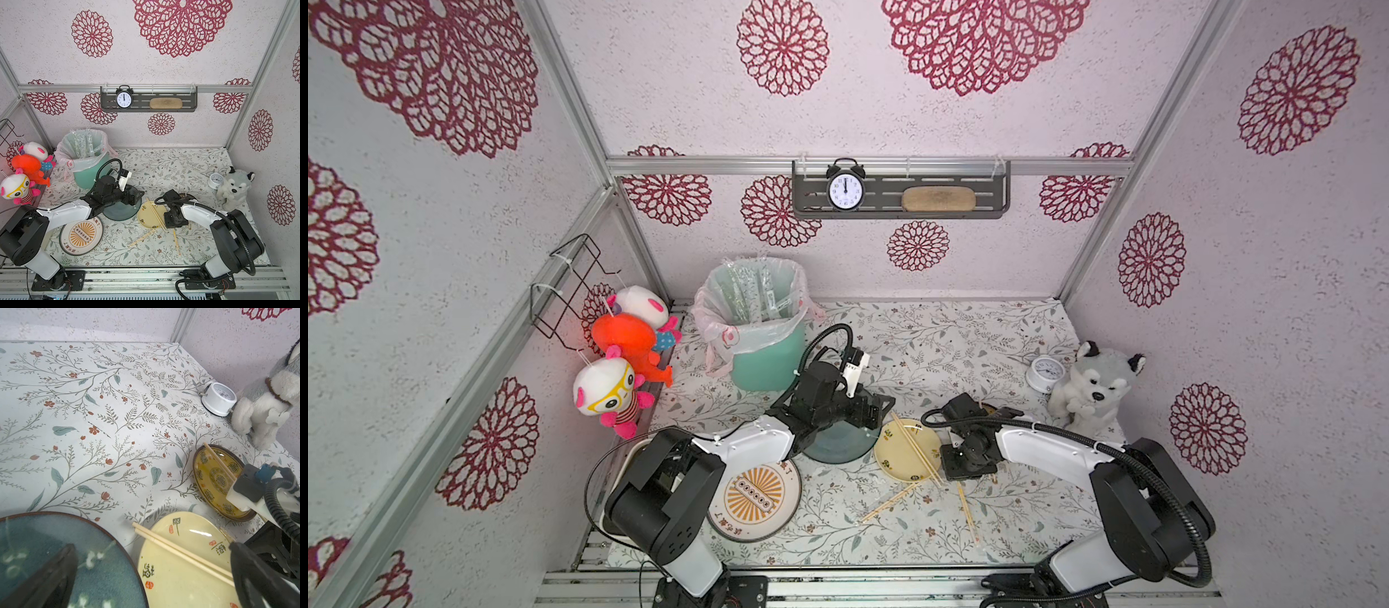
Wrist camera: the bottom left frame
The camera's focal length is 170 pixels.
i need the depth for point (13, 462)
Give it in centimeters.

21.8

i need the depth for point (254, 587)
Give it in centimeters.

7.3

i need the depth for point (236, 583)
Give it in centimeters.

8.5

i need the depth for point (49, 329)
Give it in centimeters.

37.7

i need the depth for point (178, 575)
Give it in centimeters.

20.6

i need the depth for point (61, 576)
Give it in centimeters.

8.0

